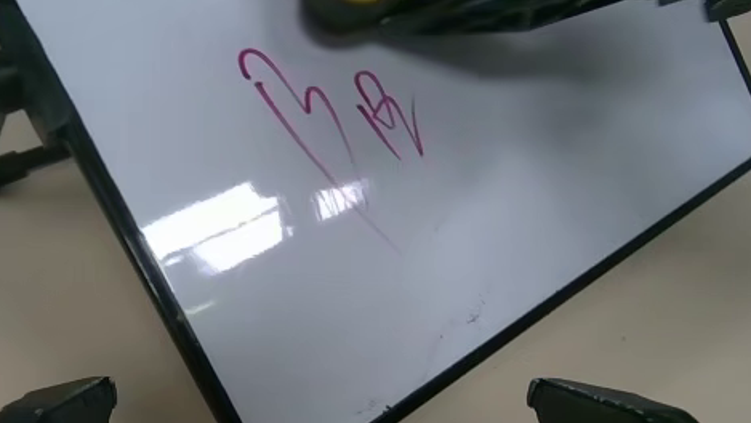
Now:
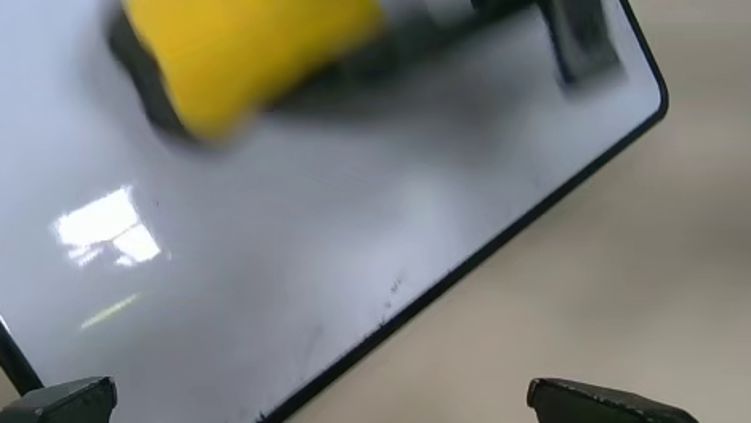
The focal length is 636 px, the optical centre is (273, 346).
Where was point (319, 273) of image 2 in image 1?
[442, 285]
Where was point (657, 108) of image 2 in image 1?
out of view
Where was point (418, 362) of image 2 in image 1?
[526, 372]
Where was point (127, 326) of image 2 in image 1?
[280, 319]
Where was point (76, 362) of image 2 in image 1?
[237, 348]
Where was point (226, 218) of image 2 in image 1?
[366, 231]
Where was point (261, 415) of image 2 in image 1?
[387, 407]
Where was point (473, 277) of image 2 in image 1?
[577, 299]
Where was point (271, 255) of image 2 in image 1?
[402, 266]
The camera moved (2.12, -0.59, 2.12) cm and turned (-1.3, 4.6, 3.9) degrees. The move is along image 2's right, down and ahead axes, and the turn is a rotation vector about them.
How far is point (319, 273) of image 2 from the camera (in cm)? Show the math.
In image 1: (442, 285)
Lens distortion: small
Corrected for the turn = (442, 285) rotated by (1.3, -4.6, -3.9) degrees = (384, 262)
Parallax in x = 384 - 319 = 65 px
Pixels from centre = 384 - 273 = 111 px
Depth = (focal length * move right - pixels from centre * move ahead) / parallax = (636 * 2.12 - 111 * 2.12) / 65 = (1348.32 - 235.32) / 65 = 1113 / 65 = 17.1 cm
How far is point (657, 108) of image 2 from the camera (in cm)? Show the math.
In image 1: out of view, so can't triangulate
Estimated depth ≈ 25.0 cm
